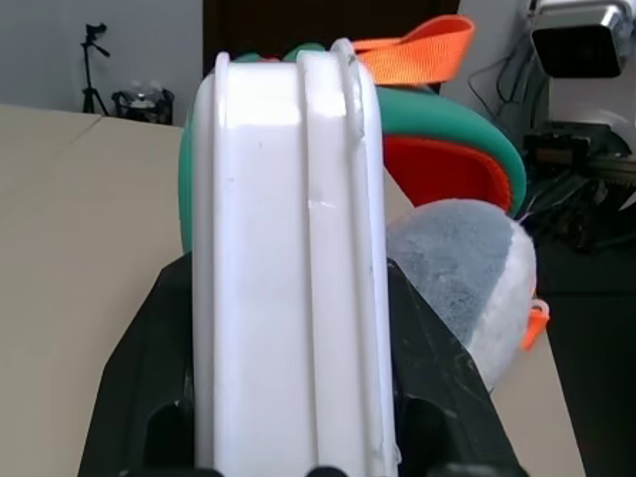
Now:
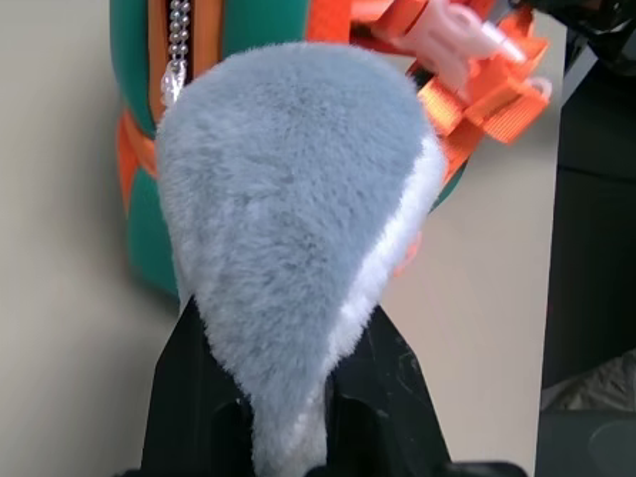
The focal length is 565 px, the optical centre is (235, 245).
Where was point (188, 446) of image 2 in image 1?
on the gripper
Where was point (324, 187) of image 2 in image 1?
moved
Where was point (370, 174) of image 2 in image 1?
moved
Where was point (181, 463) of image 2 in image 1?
on the gripper
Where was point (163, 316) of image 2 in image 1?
out of view
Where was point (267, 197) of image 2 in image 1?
moved
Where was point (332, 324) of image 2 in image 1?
moved
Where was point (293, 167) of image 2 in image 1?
moved
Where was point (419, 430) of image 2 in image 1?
on the gripper
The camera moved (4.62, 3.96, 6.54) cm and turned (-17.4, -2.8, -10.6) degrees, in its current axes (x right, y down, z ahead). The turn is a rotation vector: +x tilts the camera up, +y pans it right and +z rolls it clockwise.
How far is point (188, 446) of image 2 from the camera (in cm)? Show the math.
Same point in image 1: it moves with the camera, so can't triangulate
Depth by eye ≈ 7.6 cm
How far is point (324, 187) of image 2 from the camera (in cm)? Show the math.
Same point in image 1: it moved, so can't triangulate
Depth by eye ≈ 8.8 cm
